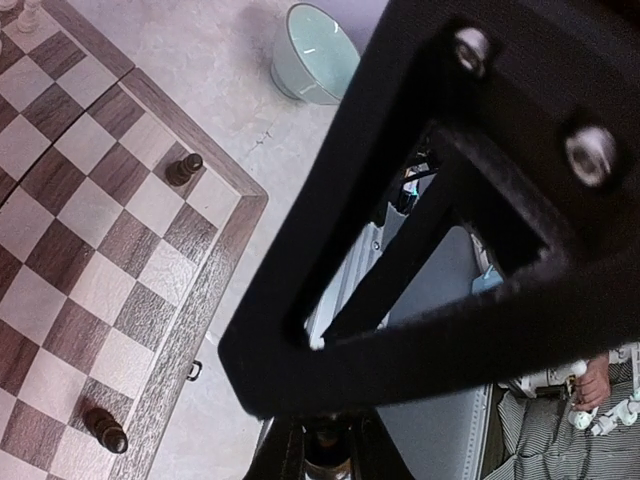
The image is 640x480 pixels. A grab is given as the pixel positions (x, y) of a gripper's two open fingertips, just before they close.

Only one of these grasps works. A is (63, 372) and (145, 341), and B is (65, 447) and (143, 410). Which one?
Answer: B

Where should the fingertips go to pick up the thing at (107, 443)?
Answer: [[73, 385], [132, 461]]

